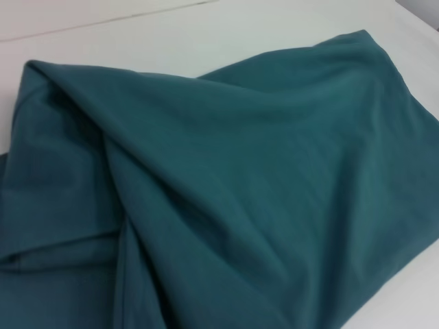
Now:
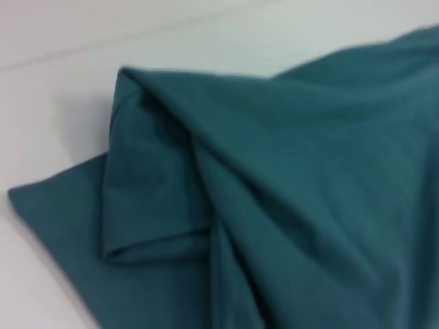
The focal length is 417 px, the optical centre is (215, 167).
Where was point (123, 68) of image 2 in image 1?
[30, 60]
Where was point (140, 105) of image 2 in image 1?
[48, 101]
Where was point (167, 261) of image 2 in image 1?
[70, 267]
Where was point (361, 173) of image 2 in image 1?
[279, 174]
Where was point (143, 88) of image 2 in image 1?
[51, 82]
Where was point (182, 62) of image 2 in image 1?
[102, 60]
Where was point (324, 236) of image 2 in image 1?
[238, 236]
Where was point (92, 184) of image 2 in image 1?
out of view
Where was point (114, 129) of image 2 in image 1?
[16, 126]
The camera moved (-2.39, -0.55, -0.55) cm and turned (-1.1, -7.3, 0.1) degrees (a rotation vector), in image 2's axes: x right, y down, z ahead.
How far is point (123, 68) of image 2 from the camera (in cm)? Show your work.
Same point in image 1: (30, 60)
Lens distortion: small
With the camera's turn undone = (30, 60) rotated by (1.1, 7.3, -0.1) degrees = (90, 57)
Disparity in x = 90 - 123 = -33 px
Pixels from centre = 90 - 215 = -125 px
Depth = (focal length * move right - pixels from centre * move ahead) / disparity = (417 * (-2.39) - (-125) * (-0.55)) / (-33) = (-996.63 - 68.75) / (-33) = -1065.38 / (-33) = 32.3 cm
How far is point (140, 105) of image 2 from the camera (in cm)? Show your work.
Same point in image 1: (48, 101)
Lens distortion: small
With the camera's turn undone = (48, 101) rotated by (1.1, 7.3, -0.1) degrees = (106, 96)
Disparity in x = 106 - 140 = -34 px
Pixels from centre = 106 - 215 = -109 px
Depth = (focal length * move right - pixels from centre * move ahead) / disparity = (417 * (-2.39) - (-109) * (-0.55)) / (-34) = (-996.63 - 59.95) / (-34) = -1056.58 / (-34) = 31.1 cm
